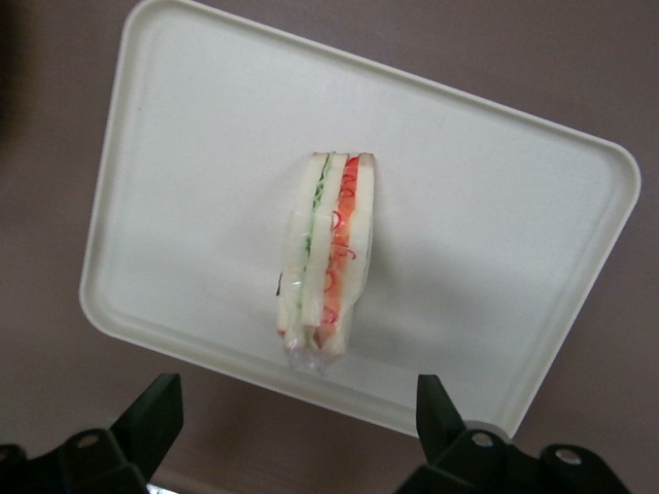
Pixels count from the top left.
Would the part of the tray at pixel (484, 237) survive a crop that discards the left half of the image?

yes

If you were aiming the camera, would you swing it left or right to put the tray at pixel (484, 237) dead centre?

right

